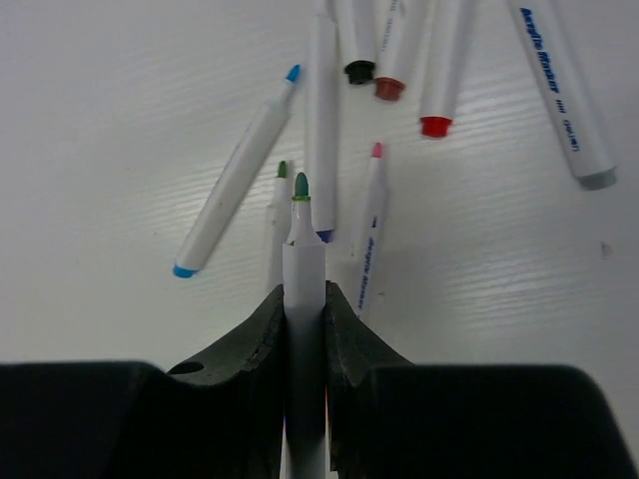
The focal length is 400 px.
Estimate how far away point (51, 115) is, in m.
0.20
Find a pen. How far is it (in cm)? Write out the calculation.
Pixel: (250, 155)
Edge pixels: (180, 277), (299, 68)
Apparent span = √((299 - 180)² + (277 - 68)²) = 241 px
Physical span ≈ 11.3 cm
Distance = focal length × physical span / apparent span = 400 × 11.3 / 241 = 18.8 cm
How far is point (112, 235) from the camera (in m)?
0.21
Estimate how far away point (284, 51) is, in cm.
17.1
